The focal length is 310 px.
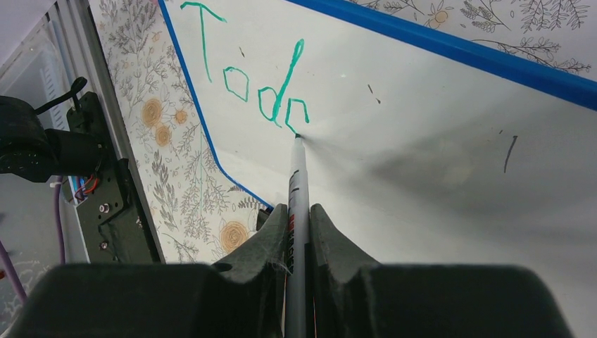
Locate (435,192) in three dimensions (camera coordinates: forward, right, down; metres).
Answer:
(0.153, 0.068, 0.010)

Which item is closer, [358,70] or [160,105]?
[358,70]

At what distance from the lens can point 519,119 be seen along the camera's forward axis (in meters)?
0.105

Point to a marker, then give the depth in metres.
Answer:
(296,169), 0.159 metres

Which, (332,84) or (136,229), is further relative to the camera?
(136,229)

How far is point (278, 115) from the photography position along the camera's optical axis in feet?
0.636

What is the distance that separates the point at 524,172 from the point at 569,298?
0.261 feet

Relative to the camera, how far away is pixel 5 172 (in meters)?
0.344

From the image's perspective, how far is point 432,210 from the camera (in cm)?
16.3

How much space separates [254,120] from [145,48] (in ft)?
1.042

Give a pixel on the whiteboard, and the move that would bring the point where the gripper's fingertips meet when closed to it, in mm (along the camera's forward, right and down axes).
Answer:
(436, 120), offset (-25, 56, -40)

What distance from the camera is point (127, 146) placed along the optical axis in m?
0.442

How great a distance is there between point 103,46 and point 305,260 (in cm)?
53.1

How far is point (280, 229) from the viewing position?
10.8 cm

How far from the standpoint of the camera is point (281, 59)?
0.157 meters

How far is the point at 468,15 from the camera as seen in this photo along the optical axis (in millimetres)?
264

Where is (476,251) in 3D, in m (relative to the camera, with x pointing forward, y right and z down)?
(0.162, 0.094, 0.042)

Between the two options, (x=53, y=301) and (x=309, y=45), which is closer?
(x=53, y=301)

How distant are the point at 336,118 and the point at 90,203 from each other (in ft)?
1.471
